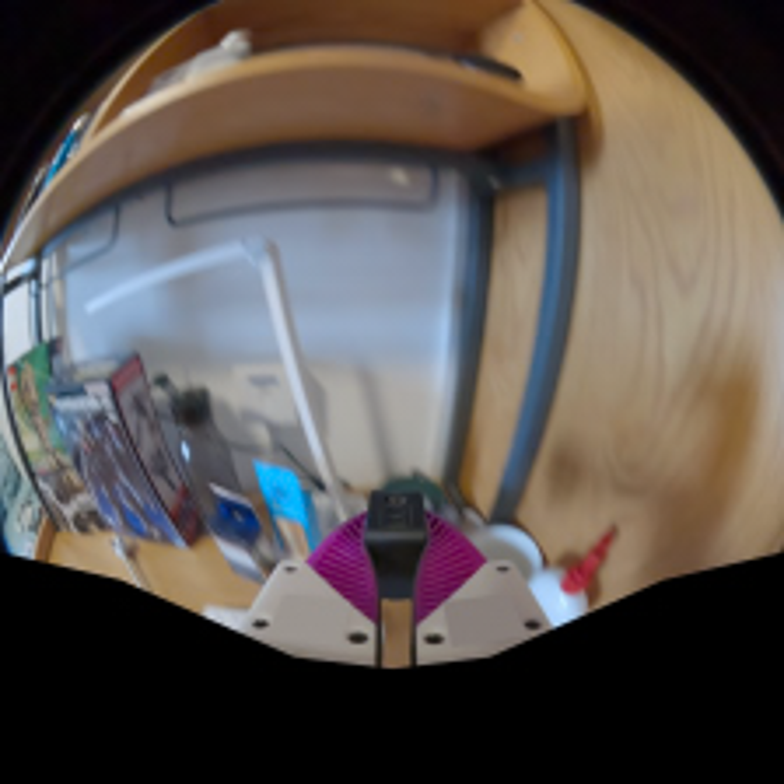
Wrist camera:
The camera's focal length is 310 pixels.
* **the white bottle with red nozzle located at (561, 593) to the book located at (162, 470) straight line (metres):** 0.50
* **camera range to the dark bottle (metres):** 0.31
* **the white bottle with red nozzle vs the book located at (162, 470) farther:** book
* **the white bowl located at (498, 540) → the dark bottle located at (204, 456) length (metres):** 0.38
